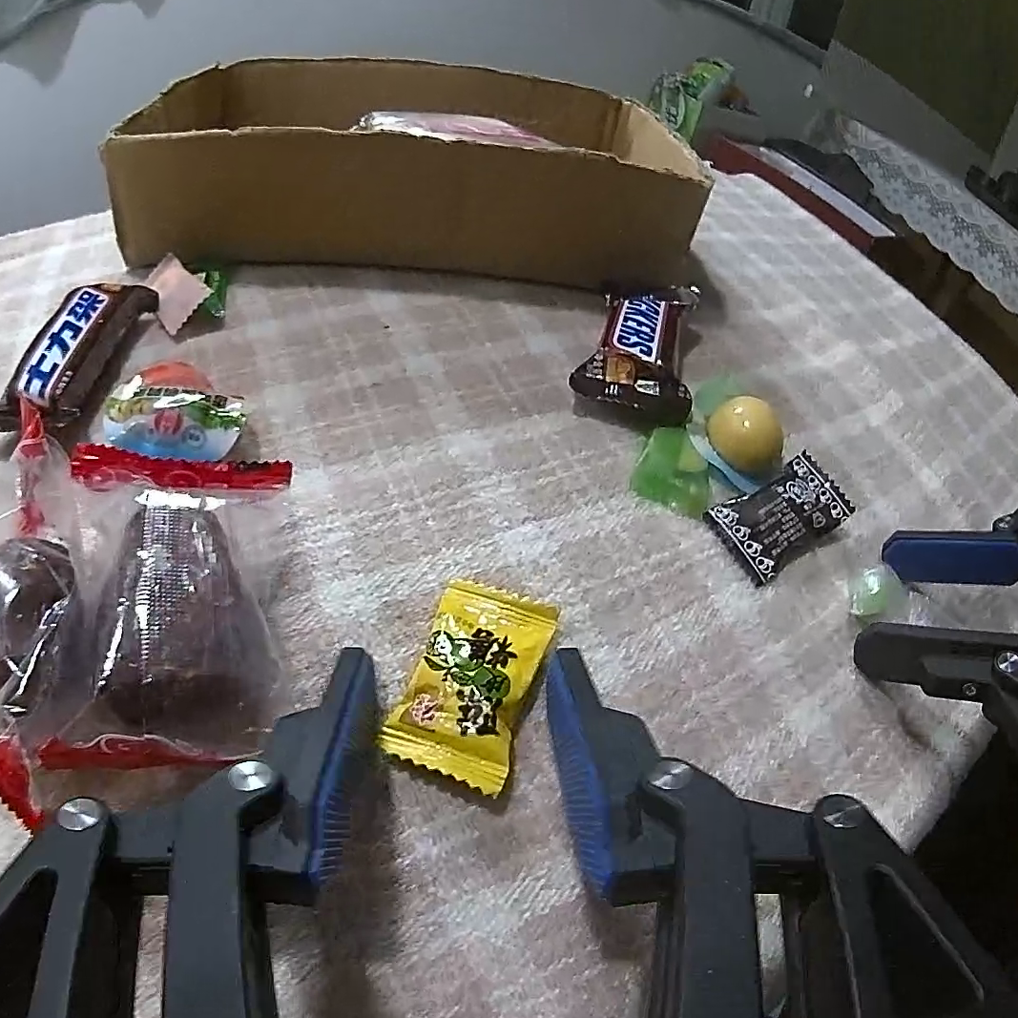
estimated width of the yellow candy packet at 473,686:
25 mm.
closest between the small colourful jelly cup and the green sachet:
The small colourful jelly cup.
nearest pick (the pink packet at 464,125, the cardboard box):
The cardboard box.
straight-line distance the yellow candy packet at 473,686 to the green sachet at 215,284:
182 mm.
